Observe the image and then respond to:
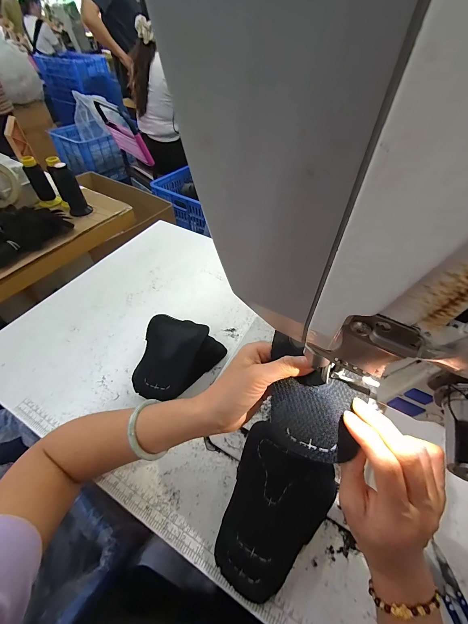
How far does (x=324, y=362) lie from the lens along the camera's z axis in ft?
0.716

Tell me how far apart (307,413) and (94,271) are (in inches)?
21.69

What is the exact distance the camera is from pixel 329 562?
29.8 cm

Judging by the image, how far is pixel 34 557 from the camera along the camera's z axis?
22.3 centimetres

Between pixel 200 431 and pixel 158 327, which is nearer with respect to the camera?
pixel 200 431

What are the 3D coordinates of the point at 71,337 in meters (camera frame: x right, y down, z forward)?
(-0.296, 0.047, 0.481)

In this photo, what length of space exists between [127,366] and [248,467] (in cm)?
25.5

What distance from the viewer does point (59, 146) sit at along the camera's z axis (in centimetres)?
154.3

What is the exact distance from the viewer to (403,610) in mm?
200

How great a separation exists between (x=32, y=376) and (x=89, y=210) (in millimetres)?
485

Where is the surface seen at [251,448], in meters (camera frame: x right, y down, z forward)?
(0.022, 0.171, 0.331)

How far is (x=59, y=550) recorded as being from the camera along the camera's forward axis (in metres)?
0.491

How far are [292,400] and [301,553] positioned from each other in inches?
8.18

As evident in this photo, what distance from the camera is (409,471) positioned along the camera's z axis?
181 millimetres

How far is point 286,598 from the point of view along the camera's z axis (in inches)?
11.00

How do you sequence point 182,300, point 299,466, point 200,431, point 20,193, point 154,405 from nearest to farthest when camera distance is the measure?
point 200,431
point 154,405
point 299,466
point 182,300
point 20,193

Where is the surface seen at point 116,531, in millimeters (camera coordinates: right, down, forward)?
(-198, 368, 442)

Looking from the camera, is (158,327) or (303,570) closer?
(303,570)

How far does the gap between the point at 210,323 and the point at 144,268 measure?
0.697 feet

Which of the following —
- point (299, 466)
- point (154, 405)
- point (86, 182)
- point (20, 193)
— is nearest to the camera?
point (154, 405)

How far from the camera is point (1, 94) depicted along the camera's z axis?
3.066ft

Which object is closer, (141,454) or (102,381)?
(141,454)

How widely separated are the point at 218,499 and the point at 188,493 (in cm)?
3.9
